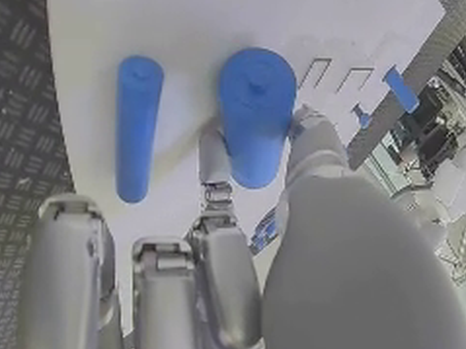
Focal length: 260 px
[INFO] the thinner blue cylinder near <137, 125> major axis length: 0.05 m
